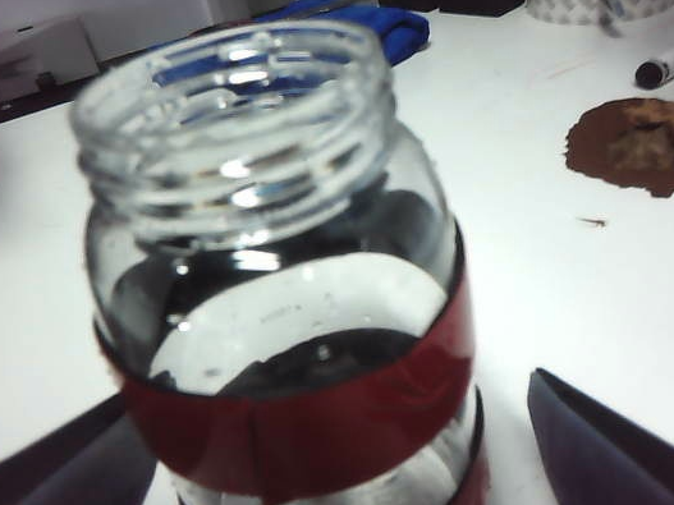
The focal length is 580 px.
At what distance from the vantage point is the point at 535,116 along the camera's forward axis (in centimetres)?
33.6

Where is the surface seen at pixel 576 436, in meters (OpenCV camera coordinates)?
(0.033, 0.025, 0.081)

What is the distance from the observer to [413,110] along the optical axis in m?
0.37

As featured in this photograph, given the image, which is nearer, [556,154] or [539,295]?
[539,295]

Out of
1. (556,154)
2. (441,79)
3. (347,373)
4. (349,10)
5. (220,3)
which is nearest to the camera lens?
(347,373)

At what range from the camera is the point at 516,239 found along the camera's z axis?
24.6cm

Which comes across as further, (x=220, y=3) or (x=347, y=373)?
(x=220, y=3)

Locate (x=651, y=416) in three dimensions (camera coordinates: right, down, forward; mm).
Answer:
(91, 47, 171)

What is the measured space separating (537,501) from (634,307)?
0.08m

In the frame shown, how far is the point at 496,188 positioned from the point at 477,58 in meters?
0.19

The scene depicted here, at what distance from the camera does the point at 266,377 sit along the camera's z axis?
0.07 metres

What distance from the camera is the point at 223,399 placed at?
0.07 meters

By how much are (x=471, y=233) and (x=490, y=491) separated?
0.397 ft

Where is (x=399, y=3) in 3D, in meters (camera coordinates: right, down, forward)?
(0.064, -0.253, 0.584)

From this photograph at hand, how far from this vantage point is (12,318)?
0.27 meters

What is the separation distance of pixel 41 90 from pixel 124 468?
386.4cm

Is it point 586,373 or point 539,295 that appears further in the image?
point 539,295

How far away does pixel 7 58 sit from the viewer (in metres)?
3.27

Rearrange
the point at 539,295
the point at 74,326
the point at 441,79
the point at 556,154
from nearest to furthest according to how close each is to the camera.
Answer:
the point at 539,295 < the point at 74,326 < the point at 556,154 < the point at 441,79

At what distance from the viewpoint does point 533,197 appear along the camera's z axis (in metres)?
0.27

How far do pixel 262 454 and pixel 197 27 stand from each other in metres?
3.80

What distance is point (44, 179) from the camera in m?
0.39

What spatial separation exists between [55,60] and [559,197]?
3.70 m
